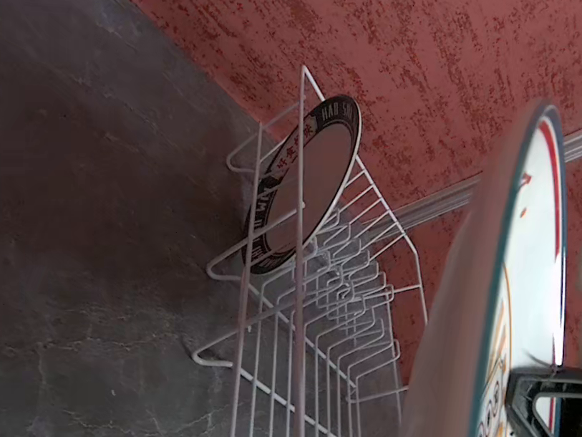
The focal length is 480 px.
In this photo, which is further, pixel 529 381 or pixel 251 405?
pixel 251 405

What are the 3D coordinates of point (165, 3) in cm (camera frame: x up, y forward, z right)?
(20.5, 54.6, -12.4)

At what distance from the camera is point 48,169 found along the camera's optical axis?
343 mm

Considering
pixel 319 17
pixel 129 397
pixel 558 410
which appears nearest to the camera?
pixel 558 410

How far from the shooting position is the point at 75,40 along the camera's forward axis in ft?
1.367

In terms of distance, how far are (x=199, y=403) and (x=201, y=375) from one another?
0.85 inches

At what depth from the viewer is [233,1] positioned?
0.546 metres

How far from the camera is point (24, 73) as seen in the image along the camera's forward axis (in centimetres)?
35.9

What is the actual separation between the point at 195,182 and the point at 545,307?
356mm

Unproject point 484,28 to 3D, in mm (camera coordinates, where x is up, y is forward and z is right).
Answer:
(226, 607, 250)

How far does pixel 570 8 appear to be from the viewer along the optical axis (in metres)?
0.591

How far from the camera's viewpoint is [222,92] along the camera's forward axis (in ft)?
1.991

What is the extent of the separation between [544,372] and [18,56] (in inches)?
14.49

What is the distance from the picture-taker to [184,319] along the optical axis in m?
0.399

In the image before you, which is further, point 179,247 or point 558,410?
point 179,247

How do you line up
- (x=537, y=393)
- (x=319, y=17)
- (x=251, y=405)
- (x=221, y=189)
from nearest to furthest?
1. (x=537, y=393)
2. (x=251, y=405)
3. (x=221, y=189)
4. (x=319, y=17)

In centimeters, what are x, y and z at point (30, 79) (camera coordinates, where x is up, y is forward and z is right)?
(8.4, 36.1, -16.9)

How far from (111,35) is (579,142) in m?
0.785

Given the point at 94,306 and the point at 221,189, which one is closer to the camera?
the point at 94,306

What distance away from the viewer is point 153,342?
36.2 centimetres

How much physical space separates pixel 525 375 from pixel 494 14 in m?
0.524

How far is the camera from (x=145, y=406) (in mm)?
333

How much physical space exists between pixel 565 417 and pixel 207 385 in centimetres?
26.7
